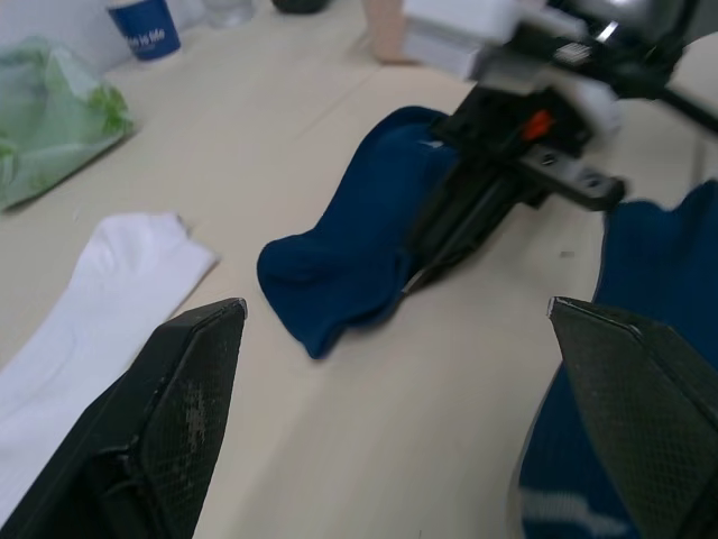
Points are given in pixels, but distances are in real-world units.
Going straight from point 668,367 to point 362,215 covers 0.205 m.
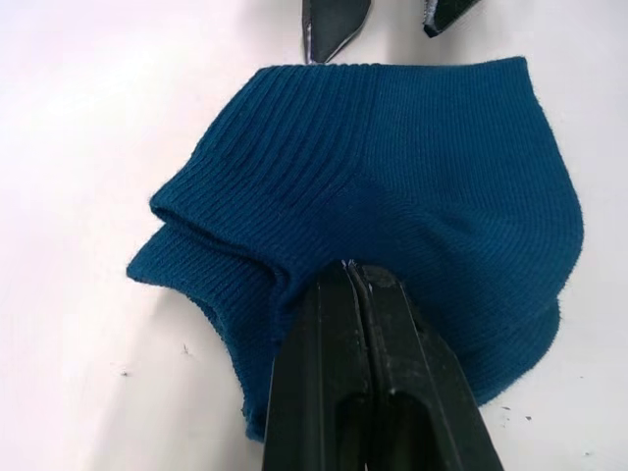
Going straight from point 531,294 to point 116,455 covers 0.108 m.
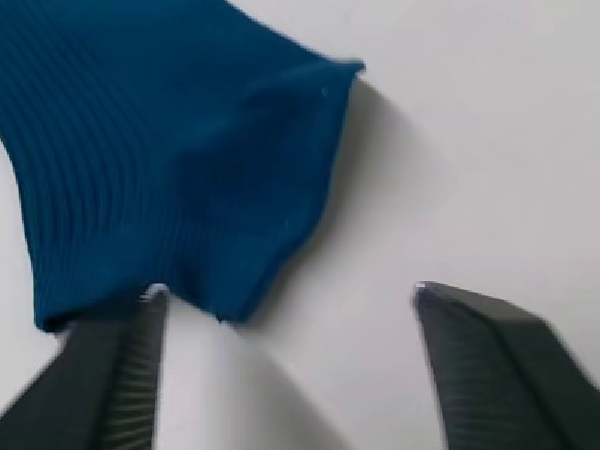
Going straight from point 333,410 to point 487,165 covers 0.062 m.
